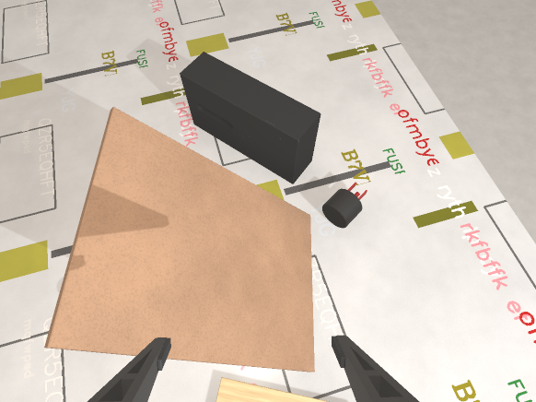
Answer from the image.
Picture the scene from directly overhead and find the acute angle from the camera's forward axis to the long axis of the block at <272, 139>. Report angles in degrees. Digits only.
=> 54
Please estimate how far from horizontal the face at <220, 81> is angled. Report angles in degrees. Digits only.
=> 0
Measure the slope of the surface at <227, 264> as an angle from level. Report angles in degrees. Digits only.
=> 47
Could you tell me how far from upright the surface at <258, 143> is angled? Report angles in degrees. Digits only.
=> 0
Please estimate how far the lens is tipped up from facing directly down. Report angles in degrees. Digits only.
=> 28
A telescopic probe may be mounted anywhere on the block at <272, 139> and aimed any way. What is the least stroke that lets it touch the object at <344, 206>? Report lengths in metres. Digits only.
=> 0.04
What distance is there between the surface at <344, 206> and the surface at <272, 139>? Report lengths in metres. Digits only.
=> 0.09
